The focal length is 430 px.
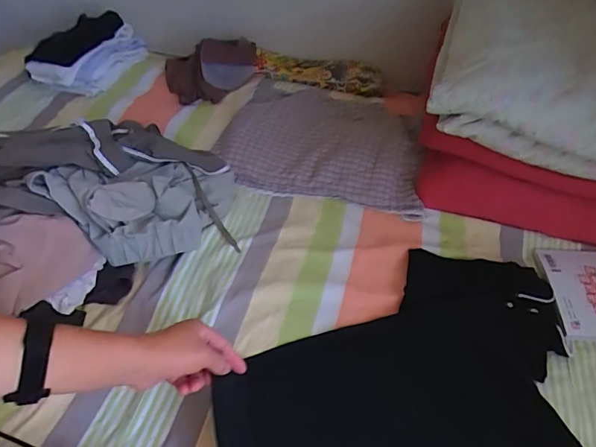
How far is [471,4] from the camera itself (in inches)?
31.53

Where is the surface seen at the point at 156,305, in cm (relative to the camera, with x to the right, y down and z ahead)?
(-22.1, 12.8, 69.1)

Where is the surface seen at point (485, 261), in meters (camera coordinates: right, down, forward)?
(0.318, 0.064, 0.718)

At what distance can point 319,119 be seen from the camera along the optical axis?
98.0 centimetres

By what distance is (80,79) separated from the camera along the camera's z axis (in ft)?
3.367

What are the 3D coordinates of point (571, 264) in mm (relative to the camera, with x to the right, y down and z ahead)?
(466, 69, 715)

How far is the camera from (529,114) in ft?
2.121

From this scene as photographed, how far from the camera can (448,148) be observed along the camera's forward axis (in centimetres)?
74.1

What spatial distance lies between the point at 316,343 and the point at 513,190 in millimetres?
434

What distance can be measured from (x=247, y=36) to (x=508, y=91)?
691 millimetres

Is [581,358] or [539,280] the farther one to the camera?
[539,280]

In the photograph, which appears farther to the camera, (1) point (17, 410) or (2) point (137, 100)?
(2) point (137, 100)

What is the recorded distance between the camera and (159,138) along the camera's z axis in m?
0.807

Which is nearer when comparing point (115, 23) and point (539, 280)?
point (539, 280)

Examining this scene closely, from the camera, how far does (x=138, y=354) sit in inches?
17.71

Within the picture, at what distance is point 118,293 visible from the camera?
69.9 centimetres

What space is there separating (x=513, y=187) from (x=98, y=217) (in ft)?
2.271

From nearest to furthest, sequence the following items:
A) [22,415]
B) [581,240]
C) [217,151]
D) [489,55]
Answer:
1. [22,415]
2. [489,55]
3. [581,240]
4. [217,151]

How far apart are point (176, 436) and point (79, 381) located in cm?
18.4

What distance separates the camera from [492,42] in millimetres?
712

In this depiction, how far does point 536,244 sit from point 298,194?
44.6 cm

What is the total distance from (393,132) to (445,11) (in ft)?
1.096

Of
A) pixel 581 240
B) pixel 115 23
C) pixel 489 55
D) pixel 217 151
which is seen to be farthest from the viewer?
pixel 115 23
